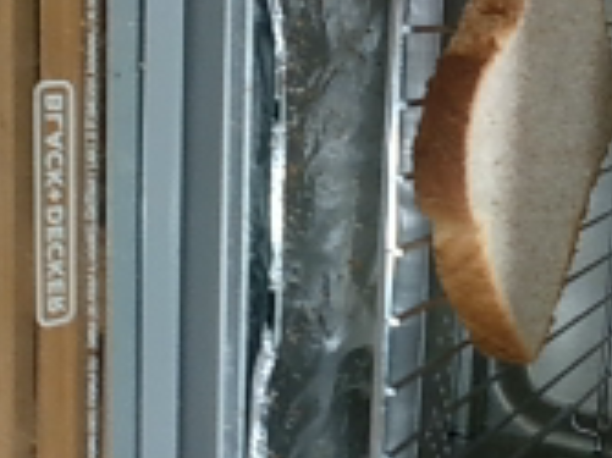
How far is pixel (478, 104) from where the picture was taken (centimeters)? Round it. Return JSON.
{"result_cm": 27}
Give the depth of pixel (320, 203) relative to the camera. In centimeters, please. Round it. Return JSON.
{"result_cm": 38}
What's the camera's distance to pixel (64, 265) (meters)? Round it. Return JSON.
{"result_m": 0.28}
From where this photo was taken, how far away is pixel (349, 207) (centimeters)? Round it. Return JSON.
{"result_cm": 40}
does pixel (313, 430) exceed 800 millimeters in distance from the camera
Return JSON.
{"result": false}
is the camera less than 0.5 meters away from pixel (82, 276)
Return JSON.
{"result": true}
